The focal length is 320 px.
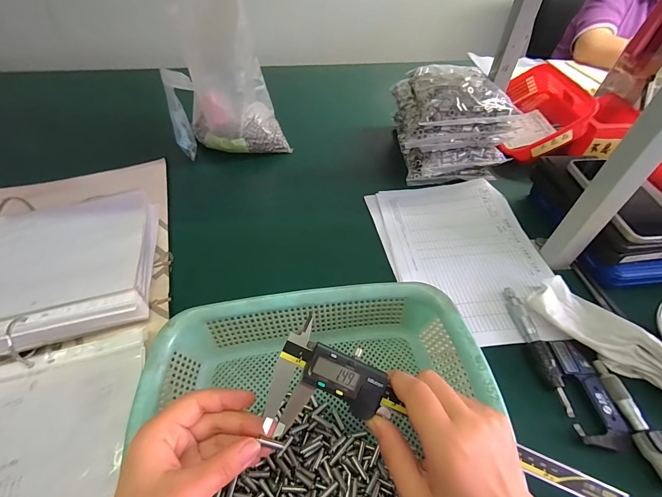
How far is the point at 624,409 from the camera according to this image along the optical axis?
1.077ft

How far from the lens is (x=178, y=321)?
1.032 ft

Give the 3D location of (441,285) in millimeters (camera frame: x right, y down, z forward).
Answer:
(153, 52, 448)

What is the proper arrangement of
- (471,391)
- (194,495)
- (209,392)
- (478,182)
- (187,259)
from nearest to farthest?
(194,495)
(209,392)
(471,391)
(187,259)
(478,182)

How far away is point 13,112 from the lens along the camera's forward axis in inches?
41.89

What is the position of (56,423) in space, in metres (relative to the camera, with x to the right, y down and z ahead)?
(-0.272, 0.174, 0.314)

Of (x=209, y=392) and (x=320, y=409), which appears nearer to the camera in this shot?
(x=209, y=392)

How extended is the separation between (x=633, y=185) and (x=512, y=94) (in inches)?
16.95

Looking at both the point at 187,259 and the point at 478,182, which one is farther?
the point at 478,182

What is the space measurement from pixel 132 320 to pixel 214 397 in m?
0.217

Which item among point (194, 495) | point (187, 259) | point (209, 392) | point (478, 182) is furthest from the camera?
point (478, 182)

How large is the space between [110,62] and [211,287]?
4.670 feet

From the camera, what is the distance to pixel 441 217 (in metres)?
0.536

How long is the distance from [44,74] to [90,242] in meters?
1.025

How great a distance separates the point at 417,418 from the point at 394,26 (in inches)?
59.27

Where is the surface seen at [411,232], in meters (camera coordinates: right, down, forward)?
(0.127, -0.024, 0.514)

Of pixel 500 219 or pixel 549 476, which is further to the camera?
pixel 500 219

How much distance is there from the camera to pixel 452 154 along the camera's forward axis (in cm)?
55.8

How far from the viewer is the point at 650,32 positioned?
0.554 meters

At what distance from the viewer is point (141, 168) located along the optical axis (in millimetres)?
604

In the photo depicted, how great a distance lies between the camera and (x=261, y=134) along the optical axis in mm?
637

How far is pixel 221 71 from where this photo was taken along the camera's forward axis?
1.851ft

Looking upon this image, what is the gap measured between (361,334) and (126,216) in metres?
0.377
